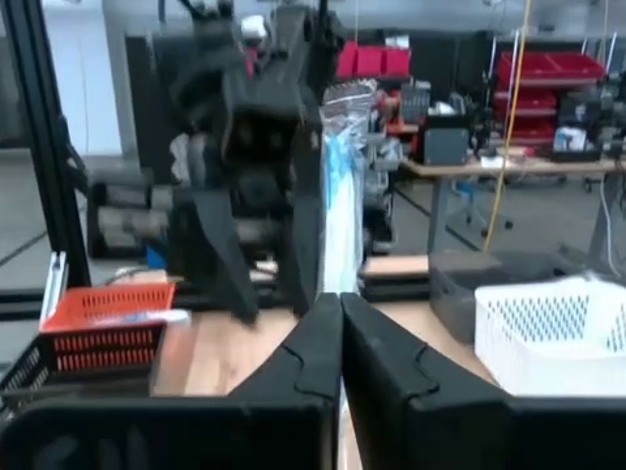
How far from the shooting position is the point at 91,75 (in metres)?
4.694

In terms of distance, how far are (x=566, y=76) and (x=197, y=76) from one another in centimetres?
450.2

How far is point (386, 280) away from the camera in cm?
71.8

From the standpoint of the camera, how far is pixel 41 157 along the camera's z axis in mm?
536

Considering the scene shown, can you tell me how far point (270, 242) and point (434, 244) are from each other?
2641 mm

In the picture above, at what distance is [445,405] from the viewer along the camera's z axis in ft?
0.164

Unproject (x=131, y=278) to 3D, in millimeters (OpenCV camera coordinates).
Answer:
(-329, 79, 742)

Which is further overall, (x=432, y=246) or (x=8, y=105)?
(x=8, y=105)

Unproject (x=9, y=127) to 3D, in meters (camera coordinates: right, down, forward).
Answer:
(-3.539, -1.256, 4.701)

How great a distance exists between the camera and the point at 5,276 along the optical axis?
260.1 cm

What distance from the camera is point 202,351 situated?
546 millimetres

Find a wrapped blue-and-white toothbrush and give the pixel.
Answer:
(341, 208)

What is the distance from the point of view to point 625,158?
2411mm

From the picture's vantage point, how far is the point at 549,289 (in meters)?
0.547

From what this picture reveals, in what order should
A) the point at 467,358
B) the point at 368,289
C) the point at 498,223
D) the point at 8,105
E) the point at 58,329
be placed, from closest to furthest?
the point at 58,329 < the point at 467,358 < the point at 368,289 < the point at 498,223 < the point at 8,105

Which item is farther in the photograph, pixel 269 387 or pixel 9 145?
pixel 9 145

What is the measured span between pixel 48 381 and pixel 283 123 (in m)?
0.440

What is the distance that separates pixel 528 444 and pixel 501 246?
340.3cm
